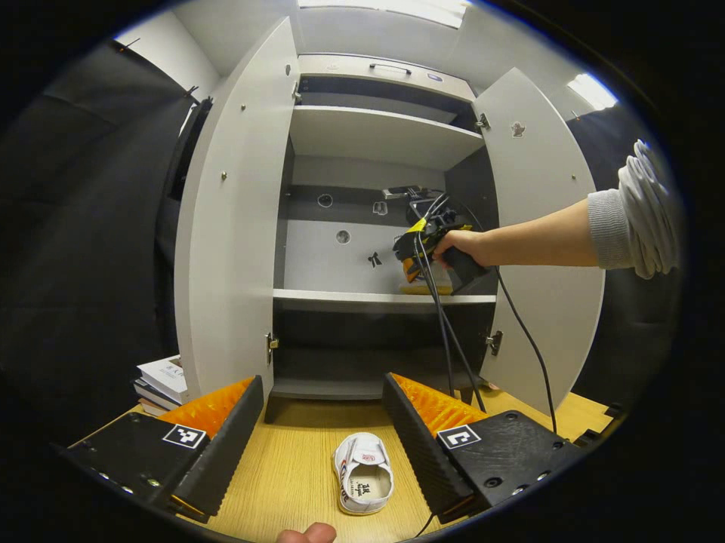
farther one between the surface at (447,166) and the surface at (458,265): The surface at (447,166).
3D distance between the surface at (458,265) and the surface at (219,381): 36 centimeters.
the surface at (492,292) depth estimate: 47 centimeters.
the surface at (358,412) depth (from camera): 46 centimeters.
